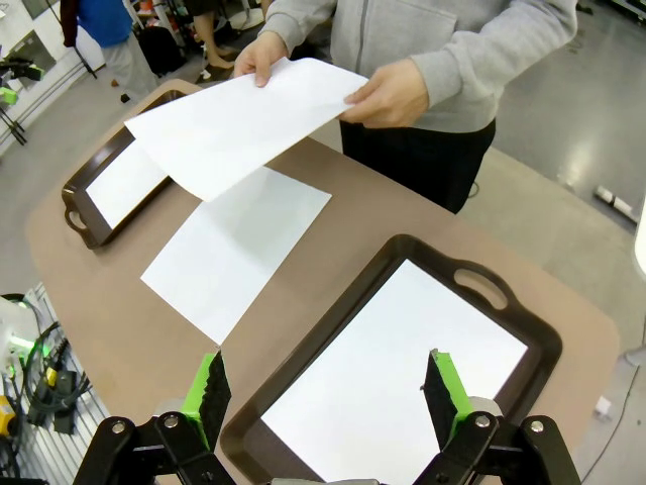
The spot at pixel x=21, y=230 appears at a camera distance of 202.9 centimeters.
From the lens, the spot at pixel x=111, y=244 is about 63.0 centimeters away.
The range from the camera to the spot at pixel x=573, y=79 is 189.2 centimeters.
